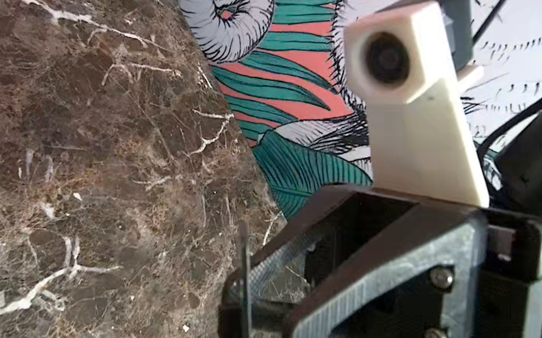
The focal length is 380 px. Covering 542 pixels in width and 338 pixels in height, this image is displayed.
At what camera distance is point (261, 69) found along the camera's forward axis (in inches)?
27.73

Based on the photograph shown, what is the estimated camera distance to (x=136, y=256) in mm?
356

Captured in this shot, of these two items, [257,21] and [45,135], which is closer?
[45,135]

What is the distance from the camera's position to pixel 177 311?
0.37 metres

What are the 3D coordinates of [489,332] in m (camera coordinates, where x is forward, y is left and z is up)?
(0.147, -0.081, -0.057)

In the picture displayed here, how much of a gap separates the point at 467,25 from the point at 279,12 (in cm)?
55.2

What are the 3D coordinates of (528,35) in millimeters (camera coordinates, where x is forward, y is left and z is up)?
(556, -356, 174)

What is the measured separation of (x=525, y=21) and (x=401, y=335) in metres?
0.56

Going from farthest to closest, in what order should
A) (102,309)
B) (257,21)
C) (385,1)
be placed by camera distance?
(257,21) → (385,1) → (102,309)

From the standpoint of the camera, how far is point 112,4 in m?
0.48

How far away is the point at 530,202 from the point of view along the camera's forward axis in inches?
7.79

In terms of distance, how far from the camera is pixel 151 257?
0.37 meters

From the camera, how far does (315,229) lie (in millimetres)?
161

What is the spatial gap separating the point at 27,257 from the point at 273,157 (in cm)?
50.6

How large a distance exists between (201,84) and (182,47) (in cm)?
6.2

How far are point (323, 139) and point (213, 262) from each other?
331 millimetres

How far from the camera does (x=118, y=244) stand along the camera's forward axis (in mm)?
342

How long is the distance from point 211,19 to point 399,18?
631 millimetres

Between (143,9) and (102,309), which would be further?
(143,9)

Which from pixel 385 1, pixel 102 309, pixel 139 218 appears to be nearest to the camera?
pixel 102 309

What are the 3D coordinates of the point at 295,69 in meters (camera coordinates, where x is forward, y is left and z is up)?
(0.683, -0.040, 0.166)

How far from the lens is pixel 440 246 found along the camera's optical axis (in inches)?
5.22

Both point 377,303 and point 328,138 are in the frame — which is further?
point 328,138
